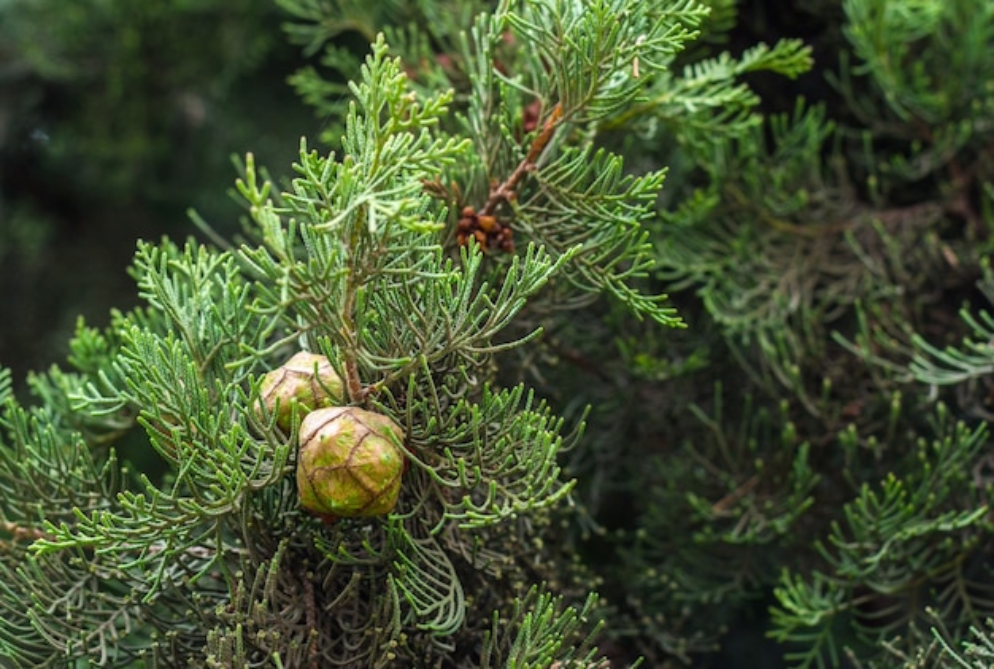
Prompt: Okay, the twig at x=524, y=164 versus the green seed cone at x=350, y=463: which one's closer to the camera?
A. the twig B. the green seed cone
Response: B

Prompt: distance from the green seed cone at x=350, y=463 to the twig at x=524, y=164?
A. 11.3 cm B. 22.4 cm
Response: A

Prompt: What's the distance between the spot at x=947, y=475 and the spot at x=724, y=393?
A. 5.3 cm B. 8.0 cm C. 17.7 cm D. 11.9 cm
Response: D

